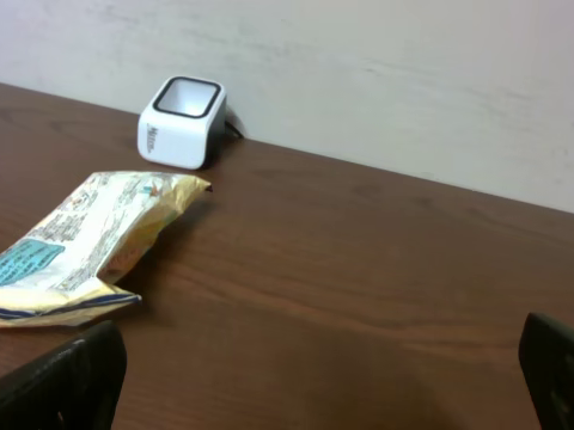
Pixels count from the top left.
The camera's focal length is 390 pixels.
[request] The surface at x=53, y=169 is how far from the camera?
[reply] Roughly 47.3 centimeters.
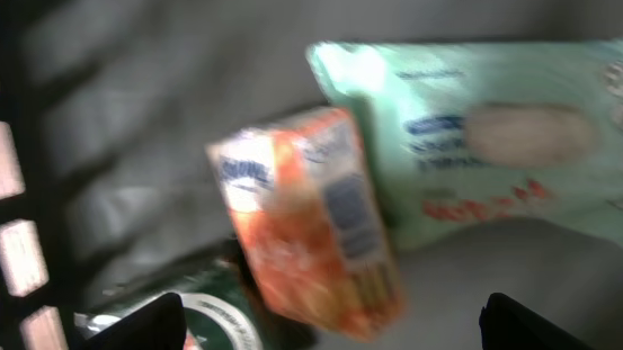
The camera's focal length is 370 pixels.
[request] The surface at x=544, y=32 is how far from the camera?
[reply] Roughly 14.0 centimeters.
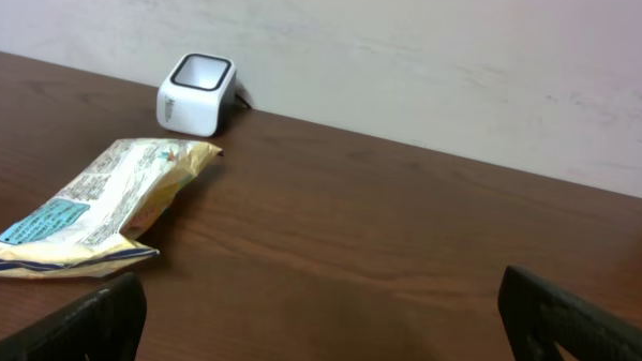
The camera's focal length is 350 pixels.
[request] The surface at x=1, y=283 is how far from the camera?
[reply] Roughly 25.6 centimeters.
